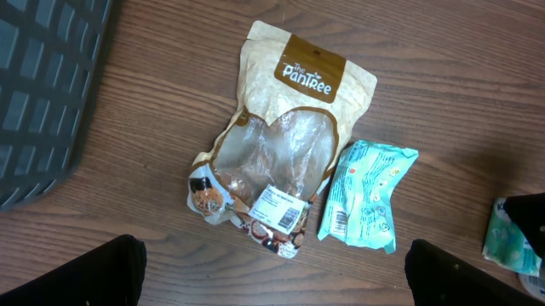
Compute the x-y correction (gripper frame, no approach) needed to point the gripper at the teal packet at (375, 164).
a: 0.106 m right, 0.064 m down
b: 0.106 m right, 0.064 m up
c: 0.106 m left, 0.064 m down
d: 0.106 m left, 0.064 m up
a
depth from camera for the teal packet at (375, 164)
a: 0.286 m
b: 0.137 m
a
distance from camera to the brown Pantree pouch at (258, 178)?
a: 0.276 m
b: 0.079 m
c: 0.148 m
a
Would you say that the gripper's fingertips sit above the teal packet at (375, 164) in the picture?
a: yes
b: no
b
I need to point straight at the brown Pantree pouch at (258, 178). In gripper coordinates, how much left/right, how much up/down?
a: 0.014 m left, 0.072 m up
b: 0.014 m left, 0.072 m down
b
